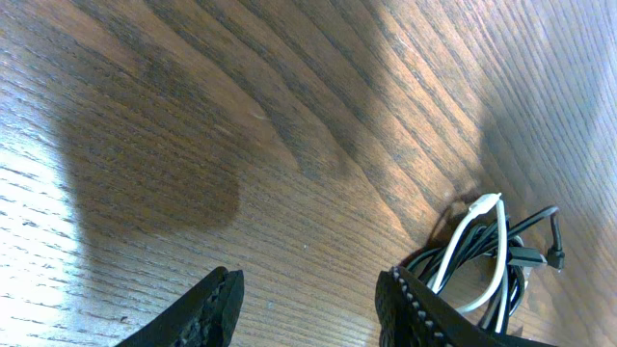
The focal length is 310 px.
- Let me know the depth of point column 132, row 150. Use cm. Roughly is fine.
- 9 cm
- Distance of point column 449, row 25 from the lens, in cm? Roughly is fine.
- 14 cm
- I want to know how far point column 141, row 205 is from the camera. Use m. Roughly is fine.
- 0.10 m
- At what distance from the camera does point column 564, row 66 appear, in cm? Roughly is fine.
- 19 cm
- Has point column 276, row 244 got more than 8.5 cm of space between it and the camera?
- yes
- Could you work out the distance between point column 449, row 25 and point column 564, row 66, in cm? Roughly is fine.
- 11 cm
